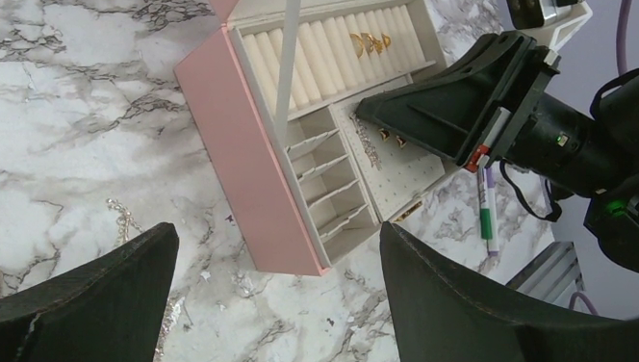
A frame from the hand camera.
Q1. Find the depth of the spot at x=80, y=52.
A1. 26.5 centimeters

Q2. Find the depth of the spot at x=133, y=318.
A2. 10.6 centimeters

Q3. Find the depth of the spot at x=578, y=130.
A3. 30.4 centimeters

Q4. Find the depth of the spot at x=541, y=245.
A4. 69.5 centimeters

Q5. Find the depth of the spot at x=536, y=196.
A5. 70.5 centimeters

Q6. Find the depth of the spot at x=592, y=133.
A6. 30.5 centimeters

